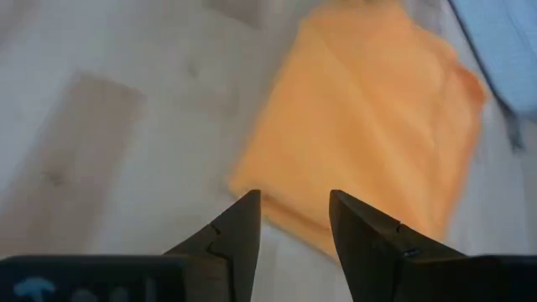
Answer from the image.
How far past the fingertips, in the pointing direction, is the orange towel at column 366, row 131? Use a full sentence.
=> Depth-wise, along the approach, the orange towel at column 366, row 131 lies in front of the fingers by 8.8 cm.
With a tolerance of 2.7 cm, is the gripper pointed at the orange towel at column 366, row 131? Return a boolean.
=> False
